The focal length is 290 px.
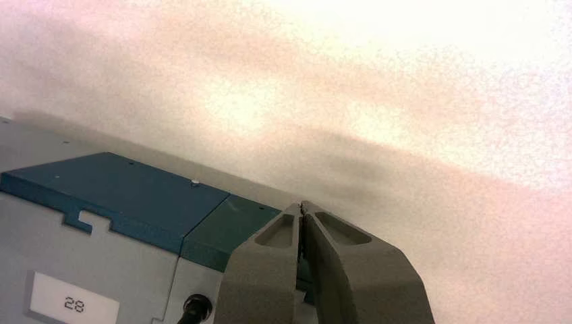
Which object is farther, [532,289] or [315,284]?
[532,289]

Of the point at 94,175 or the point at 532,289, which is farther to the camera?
the point at 532,289

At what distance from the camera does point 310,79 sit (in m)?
0.200

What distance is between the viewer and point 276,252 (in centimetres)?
8.2

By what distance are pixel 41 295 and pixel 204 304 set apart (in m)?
0.093

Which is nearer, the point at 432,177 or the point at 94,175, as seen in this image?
the point at 94,175

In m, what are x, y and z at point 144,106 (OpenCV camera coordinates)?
(-0.105, -0.043, 0.218)

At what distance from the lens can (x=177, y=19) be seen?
0.671 ft

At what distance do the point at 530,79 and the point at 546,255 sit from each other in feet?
0.400

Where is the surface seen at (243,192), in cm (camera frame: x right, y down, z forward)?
(-2.9, 2.2, 21.9)

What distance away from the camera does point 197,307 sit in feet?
0.439

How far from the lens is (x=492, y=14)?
7.08 inches

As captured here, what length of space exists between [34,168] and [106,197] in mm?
46

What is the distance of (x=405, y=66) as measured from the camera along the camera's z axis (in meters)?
0.191

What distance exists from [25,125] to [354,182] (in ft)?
0.861

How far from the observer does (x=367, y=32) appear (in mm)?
190

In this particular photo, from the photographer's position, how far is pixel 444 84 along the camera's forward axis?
190mm

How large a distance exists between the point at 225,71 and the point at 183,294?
0.147 m

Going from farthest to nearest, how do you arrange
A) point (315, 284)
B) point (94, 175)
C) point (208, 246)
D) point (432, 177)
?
point (432, 177), point (94, 175), point (208, 246), point (315, 284)

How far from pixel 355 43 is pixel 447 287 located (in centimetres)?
18.9

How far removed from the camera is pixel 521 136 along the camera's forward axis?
0.620 feet

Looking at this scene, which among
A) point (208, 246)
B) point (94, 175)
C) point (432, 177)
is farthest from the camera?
point (432, 177)

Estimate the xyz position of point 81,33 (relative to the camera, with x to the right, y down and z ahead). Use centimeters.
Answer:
(-15.1, -9.9, 21.5)
